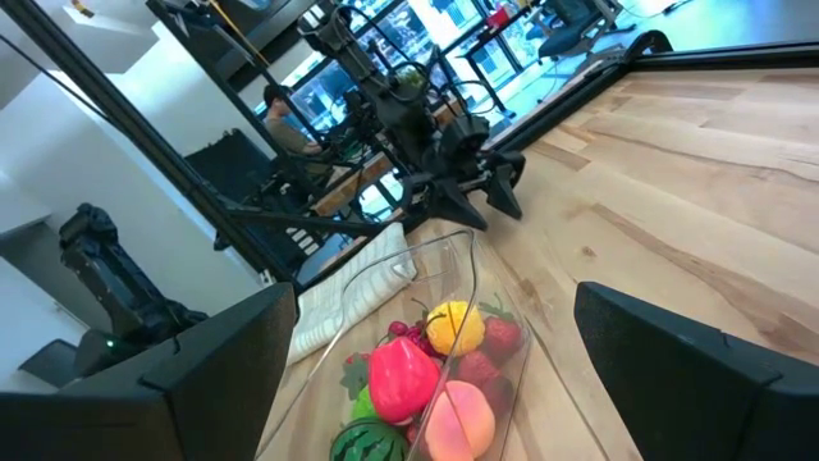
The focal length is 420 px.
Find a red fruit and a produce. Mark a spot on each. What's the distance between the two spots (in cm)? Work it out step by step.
Red fruit: pixel (479, 372), depth ≈ 32.4 cm
Produce: pixel (367, 441), depth ≈ 29.2 cm
Offset across the image ≈ 9.2 cm
Depth offset = 32.4 - 29.2 = 3.2 cm
Straight-line distance = √(offset across the image² + depth offset²) = √(9.2² + 3.2²) = 9.7 cm
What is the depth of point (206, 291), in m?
3.96
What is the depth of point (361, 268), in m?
0.69
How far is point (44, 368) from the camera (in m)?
3.17
